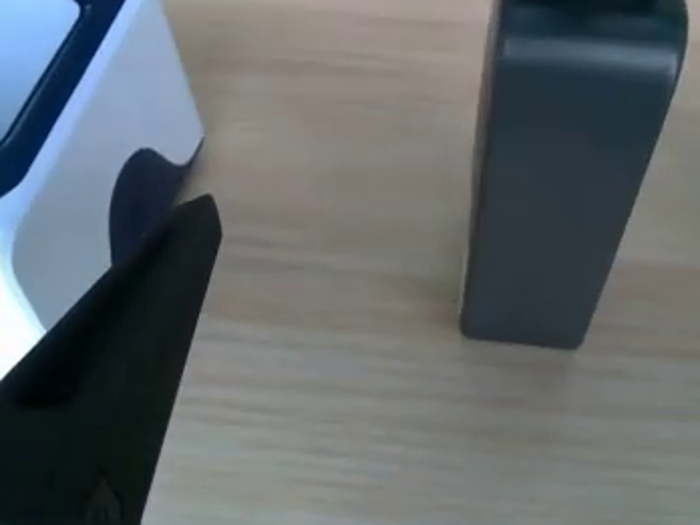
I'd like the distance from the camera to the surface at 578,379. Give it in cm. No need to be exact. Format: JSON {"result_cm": 20}
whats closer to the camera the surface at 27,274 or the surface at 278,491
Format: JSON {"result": "surface at 27,274"}
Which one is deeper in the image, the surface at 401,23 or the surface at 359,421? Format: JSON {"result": "surface at 401,23"}
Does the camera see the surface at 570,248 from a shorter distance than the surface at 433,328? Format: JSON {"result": true}
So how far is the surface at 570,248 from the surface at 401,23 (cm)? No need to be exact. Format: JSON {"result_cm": 22}
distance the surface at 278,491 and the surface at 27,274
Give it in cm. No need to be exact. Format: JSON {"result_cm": 9}
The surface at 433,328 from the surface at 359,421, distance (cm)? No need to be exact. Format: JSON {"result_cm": 4}
